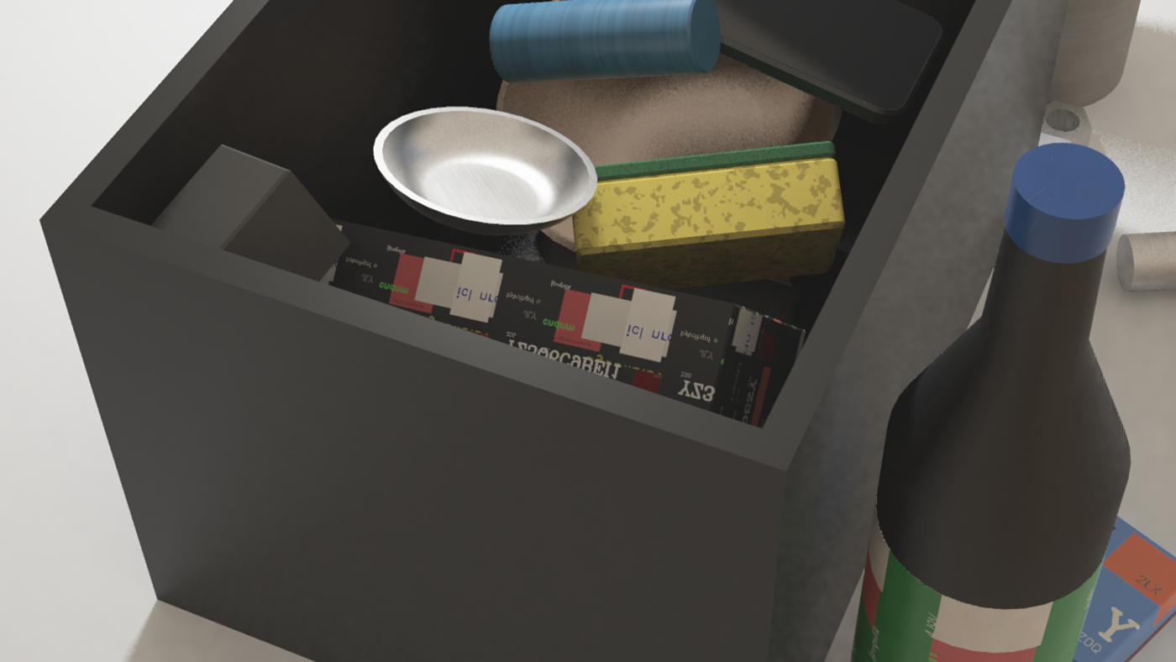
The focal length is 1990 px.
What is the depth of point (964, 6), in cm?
89.8
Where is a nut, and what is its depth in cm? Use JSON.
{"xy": [1067, 123], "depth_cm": 99.0}
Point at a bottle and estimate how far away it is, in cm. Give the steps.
Position in the image: (1006, 447)
Opposite edges: (902, 392), (1124, 428)
Size in pixels = √((1124 − 902)² + (428 − 392)²) = 225 px
Real size ≈ 6.8 cm
Depth = focal length × real size / size in pixels = 1990 × 6.8 / 225 = 60.1 cm
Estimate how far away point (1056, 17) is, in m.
0.86
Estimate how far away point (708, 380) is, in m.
0.65
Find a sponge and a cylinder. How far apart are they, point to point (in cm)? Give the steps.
Sponge: at (713, 218), depth ≈ 74.7 cm
Cylinder: at (604, 39), depth ≈ 78.6 cm
Gap in the image plane ≈ 8.3 cm
Depth gap = 78.6 − 74.7 = 3.9 cm
Distance = √(gap in the image plane² + depth gap²) = √(8.3² + 3.9²) = 9.2 cm
